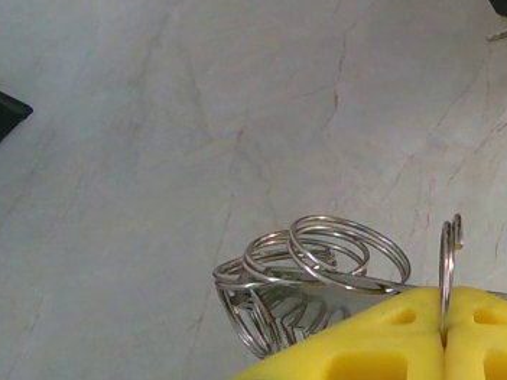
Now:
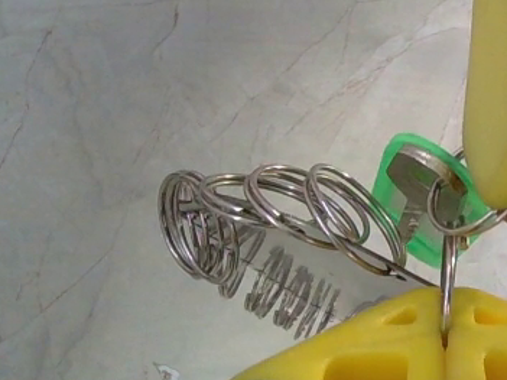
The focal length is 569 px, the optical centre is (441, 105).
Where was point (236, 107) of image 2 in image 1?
[397, 168]
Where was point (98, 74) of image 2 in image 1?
[282, 160]
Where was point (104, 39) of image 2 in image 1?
[282, 130]
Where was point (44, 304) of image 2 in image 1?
hidden
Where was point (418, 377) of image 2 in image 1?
on the gripper
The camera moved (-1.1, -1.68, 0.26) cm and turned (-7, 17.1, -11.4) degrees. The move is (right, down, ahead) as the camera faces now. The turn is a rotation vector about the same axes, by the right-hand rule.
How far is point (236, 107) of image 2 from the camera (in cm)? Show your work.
Same point in image 1: (397, 168)
Lens distortion: small
Corrected for the turn = (397, 168) rotated by (7, -17.1, 11.4) degrees = (213, 72)
Parallax in y = 72 − 107 = -35 px
Pixels from centre = 72 − 105 = -33 px
Depth = (focal length × move down − pixels from centre × move ahead) ÷ parallax = (569 × (-1.68) − (-33) × 0.26) ÷ (-35) = (-955.92 − (-8.58)) ÷ (-35) = -947.34 ÷ (-35) = 27.1 cm
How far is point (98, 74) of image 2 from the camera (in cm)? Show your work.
Same point in image 1: (282, 160)
Lens distortion: small
Corrected for the turn = (282, 160) rotated by (7, -17.1, 11.4) degrees = (75, 37)
Parallax in y = 37 − 74 = -37 px
Pixels from centre = 37 − 105 = -68 px
Depth = (focal length × move down − pixels from centre × move ahead) ÷ parallax = (569 × (-1.68) − (-68) × 0.26) ÷ (-37) = (-955.92 − (-17.68)) ÷ (-37) = -938.24 ÷ (-37) = 25.4 cm
